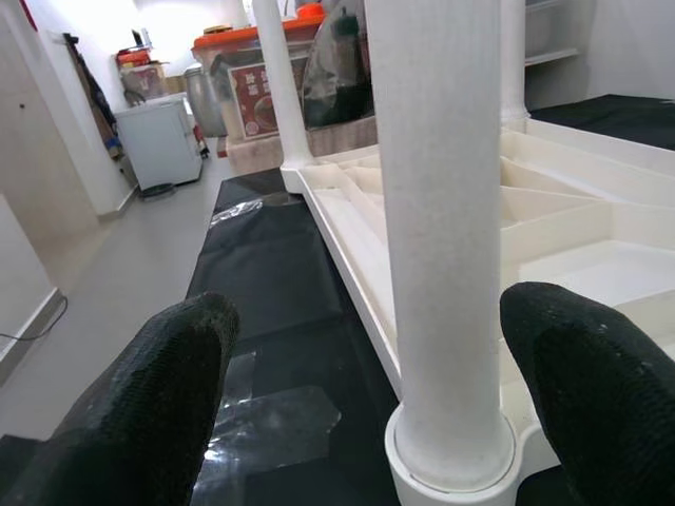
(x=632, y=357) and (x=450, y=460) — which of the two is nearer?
(x=632, y=357)

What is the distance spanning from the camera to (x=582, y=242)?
0.334 metres

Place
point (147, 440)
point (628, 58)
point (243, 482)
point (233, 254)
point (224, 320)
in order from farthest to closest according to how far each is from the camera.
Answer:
point (628, 58) > point (233, 254) > point (243, 482) > point (224, 320) > point (147, 440)

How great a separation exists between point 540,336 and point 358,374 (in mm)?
214

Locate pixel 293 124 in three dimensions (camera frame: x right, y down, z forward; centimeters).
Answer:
(-7.9, -18.6, 61.5)

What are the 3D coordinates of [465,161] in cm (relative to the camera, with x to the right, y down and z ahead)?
(3.2, -2.6, 12.1)

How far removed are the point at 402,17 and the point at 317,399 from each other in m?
0.223

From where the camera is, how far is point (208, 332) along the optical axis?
8.4cm

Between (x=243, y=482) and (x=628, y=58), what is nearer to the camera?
(x=243, y=482)

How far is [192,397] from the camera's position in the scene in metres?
0.075

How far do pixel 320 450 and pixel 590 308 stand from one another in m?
0.193

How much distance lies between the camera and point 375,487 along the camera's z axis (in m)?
0.211

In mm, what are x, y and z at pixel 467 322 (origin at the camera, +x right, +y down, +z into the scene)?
(37, 21, 136)

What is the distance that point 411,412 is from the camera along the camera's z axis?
169 mm

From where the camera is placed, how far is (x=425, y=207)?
4.90 inches

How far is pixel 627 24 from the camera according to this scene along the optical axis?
0.856 m

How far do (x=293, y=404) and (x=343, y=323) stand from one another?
0.087m

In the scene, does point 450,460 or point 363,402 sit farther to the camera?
point 363,402

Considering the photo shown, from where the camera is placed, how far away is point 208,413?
0.082m

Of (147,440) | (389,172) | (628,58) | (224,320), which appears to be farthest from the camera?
(628,58)

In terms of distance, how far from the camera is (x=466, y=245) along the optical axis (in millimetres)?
125

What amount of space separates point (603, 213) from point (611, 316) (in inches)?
12.09

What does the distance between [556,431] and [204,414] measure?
6.5 cm
